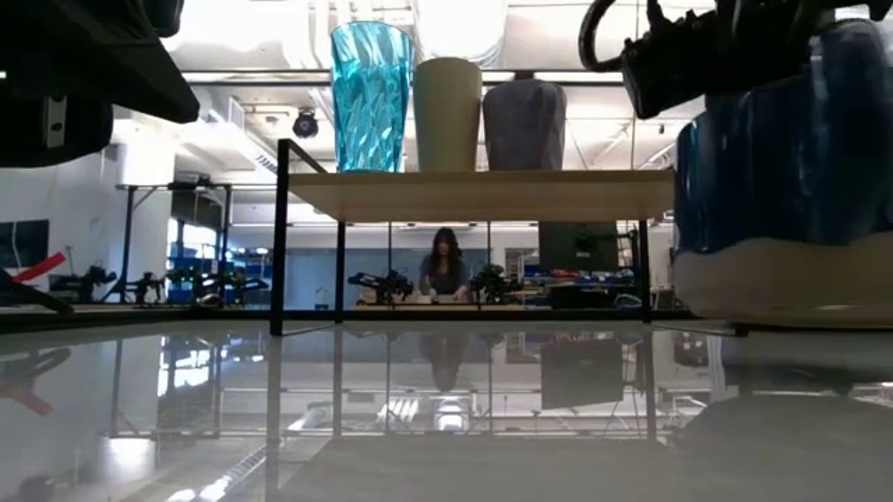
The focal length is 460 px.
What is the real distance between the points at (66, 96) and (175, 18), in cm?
7.8
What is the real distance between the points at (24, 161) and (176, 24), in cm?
11.6
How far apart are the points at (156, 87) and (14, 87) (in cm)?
6.7
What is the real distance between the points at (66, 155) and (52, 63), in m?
0.089
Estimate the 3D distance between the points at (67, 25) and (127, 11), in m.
0.030
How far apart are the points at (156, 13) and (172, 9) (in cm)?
0.9
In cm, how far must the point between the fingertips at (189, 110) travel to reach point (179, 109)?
0.6
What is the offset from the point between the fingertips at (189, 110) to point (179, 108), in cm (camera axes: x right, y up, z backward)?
-0.1, -0.1, 0.6
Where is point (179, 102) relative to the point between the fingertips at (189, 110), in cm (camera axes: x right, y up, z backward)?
0.0, 0.2, 0.7
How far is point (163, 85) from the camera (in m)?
0.207
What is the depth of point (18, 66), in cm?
20.2
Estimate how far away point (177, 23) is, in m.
0.283
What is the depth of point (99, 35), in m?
0.193
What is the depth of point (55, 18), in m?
0.189
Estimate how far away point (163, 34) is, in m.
0.284
